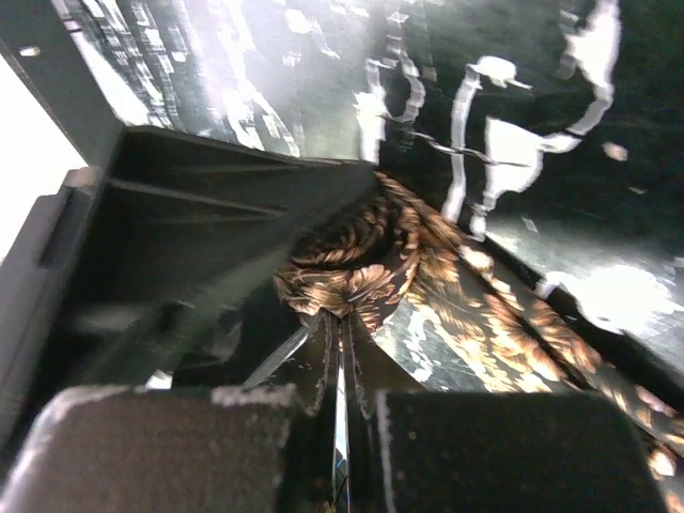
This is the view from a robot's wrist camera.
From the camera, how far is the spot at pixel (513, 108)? Around 89 millimeters.
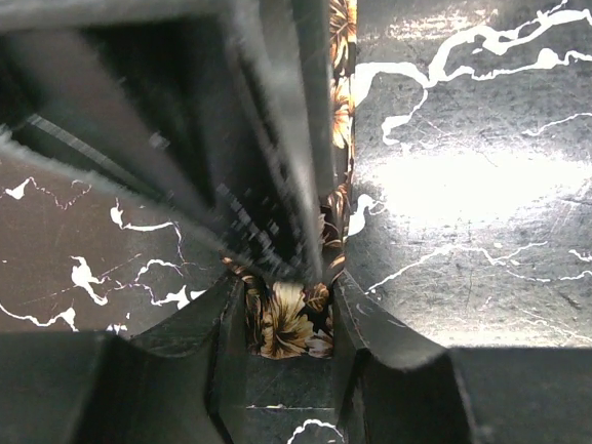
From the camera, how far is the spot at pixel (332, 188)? Around 132 millimeters.
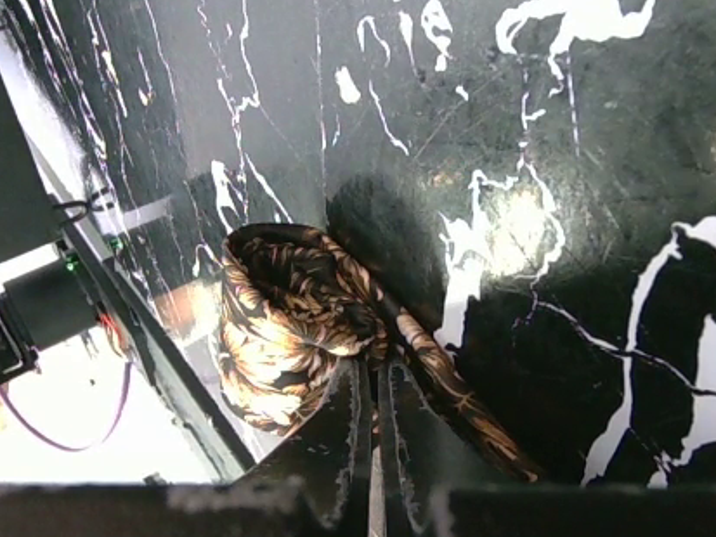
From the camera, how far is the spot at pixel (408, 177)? Around 118 millimeters.
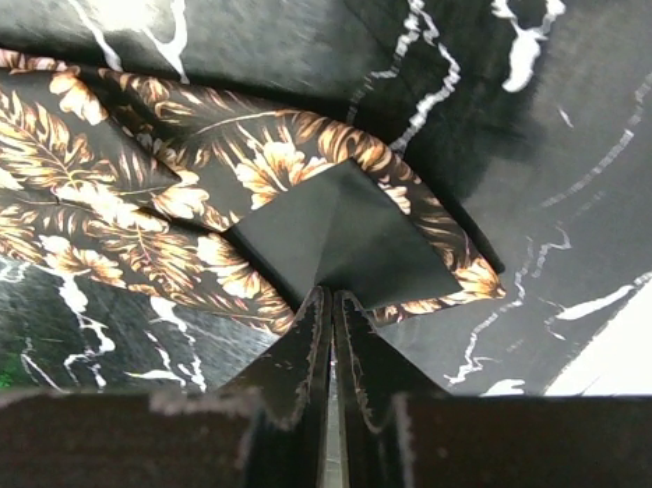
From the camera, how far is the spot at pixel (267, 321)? Around 158 millimeters.
